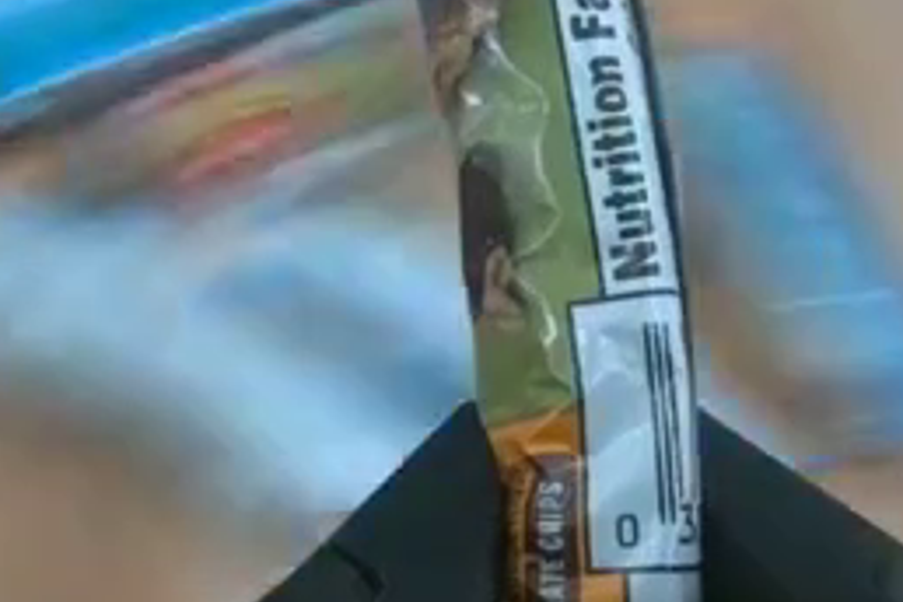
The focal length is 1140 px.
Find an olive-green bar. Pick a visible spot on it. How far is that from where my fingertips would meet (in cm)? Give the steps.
Where the fingertips would meet: at (574, 446), depth ≈ 10.9 cm
Olive-green bar: at (551, 141), depth ≈ 8.4 cm
Ahead = object depth - fingertip depth = 8.4 - 10.9 = -2.5 cm
Right of the fingertips ≈ -0.4 cm
Down from the fingertips ≈ -2.7 cm
Straight-line distance = sqrt(ahead^2 + right^2 + down^2) = sqrt((-2.5)^2 + (-0.4)^2 + (-2.7)^2) = 3.7 cm
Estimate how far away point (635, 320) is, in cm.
8.0
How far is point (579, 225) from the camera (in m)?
0.08
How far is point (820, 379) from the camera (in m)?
0.26
